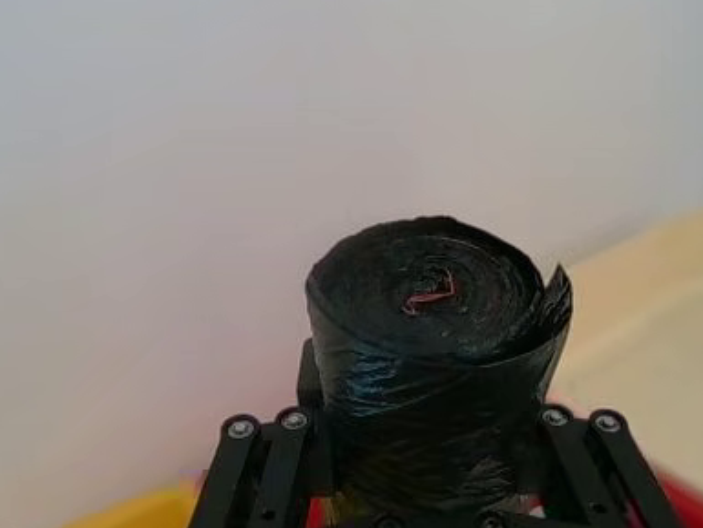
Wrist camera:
The 3D distance between the spot at pixel (524, 470) and the spot at pixel (37, 388) comes to 31.2cm.
From the lens, the spot at pixel (524, 470) is about 14.8cm away.
The camera depth at the spot at pixel (683, 516) is 32.1cm.
